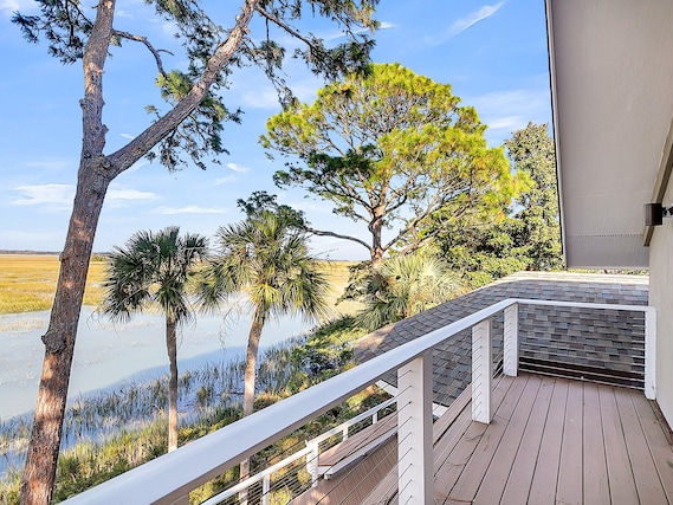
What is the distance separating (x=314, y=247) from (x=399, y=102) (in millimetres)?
8144

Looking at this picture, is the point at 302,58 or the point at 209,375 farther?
the point at 209,375

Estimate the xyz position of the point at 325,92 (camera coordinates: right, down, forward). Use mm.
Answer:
(-389, -6121, 14491)

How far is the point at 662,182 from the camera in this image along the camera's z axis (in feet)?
10.0

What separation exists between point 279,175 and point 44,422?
11.5 meters

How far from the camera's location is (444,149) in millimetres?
13600

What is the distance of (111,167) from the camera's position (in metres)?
6.75

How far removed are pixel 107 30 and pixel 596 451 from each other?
9482 mm

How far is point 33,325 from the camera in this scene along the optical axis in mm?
9211

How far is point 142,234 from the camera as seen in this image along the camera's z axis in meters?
9.74

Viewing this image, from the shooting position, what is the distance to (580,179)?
4097 mm

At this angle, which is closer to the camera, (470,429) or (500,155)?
(470,429)

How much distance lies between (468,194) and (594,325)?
9.26 metres

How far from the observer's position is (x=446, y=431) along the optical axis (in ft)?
9.48

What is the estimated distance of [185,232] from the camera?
10246mm

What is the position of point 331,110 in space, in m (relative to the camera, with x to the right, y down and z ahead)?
(-0.17, -5.64, 15.01)

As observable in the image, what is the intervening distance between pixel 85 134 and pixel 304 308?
5.71m

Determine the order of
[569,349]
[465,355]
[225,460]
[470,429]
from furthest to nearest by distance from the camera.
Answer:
1. [465,355]
2. [569,349]
3. [470,429]
4. [225,460]

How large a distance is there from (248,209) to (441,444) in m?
13.3

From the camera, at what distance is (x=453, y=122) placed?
1509cm

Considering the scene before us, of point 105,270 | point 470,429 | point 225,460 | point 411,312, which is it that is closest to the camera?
point 225,460

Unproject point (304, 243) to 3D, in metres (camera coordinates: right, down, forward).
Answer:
(-0.84, -0.25, 10.07)

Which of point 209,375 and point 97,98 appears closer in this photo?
point 97,98
